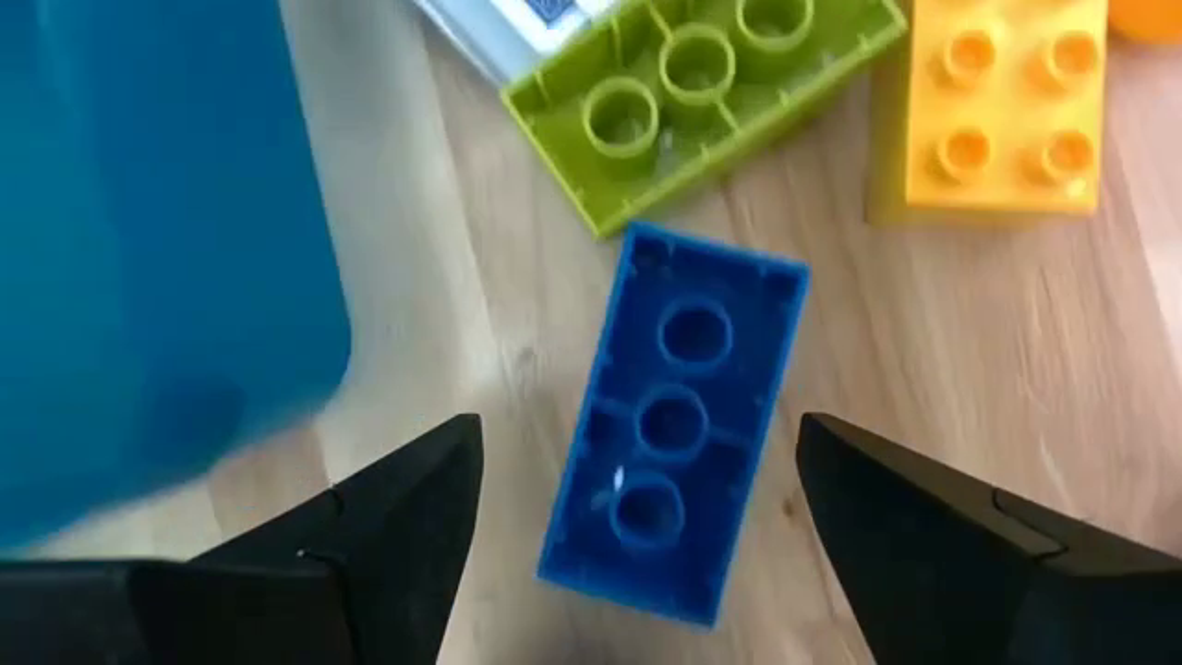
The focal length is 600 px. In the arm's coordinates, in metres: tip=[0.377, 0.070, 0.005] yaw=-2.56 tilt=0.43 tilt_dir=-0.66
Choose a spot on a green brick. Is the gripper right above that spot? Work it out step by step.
Green brick: at (671, 91)
Spot straight below the gripper: (650, 442)
Offset right in the picture ≈ 0.004 m
Offset up in the picture ≈ 0.061 m
Picture right, in the arm's axes = (cos(yaw), sin(yaw)) = (cos(-2.56), sin(-2.56)) = (-0.836, -0.549)
Picture up, in the arm's axes = (-sin(yaw), cos(yaw)) = (0.549, -0.836)
Move = offset right × picture right + offset up × picture up = 0.004 × (-0.836, -0.549) + 0.061 × (0.549, -0.836) = (0.030, -0.053) m
Target = tip + move = (0.377, 0.070) + (0.030, -0.053) = (0.407, 0.017) m
Length of the move = √(0.030² + (-0.053)²) = 0.061 m
Lined up (within 0.02 m)? 0.061 ≥ 0.02, so no
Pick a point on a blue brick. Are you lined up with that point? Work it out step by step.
Blue brick: at (708, 298)
Spot straight below the gripper: (650, 442)
Offset right in the picture ≈ 0.010 m
Offset up in the picture ≈ 0.026 m
Picture right, in the arm's axes = (cos(yaw), sin(yaw)) = (cos(-2.56), sin(-2.56)) = (-0.836, -0.549)
Picture up, in the arm's axes = (-sin(yaw), cos(yaw)) = (0.549, -0.836)
Move = offset right × picture right + offset up × picture up = 0.010 × (-0.836, -0.549) + 0.026 × (0.549, -0.836) = (0.006, -0.027) m
Target = tip + move = (0.377, 0.070) + (0.006, -0.027) = (0.383, 0.043) m
Length of the move = √(0.006² + (-0.027)²) = 0.028 m
Lined up (within 0.02 m)? 0.028 ≥ 0.02, so no
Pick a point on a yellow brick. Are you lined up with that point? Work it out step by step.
Yellow brick: at (987, 102)
Spot straight below the gripper: (650, 442)
Offset right in the picture ≈ 0.058 m
Offset up in the picture ≈ 0.059 m
Picture right, in the arm's axes = (cos(yaw), sin(yaw)) = (cos(-2.56), sin(-2.56)) = (-0.836, -0.549)
Picture up, in the arm's axes = (-sin(yaw), cos(yaw)) = (0.549, -0.836)
Move = offset right × picture right + offset up × picture up = 0.058 × (-0.836, -0.549) + 0.059 × (0.549, -0.836) = (-0.016, -0.081) m
Target = tip + move = (0.377, 0.070) + (-0.016, -0.081) = (0.361, -0.011) m
Length of the move = √((-0.016)² + (-0.081)²) = 0.083 m
Lined up (within 0.02 m)? 0.083 ≥ 0.02, so no
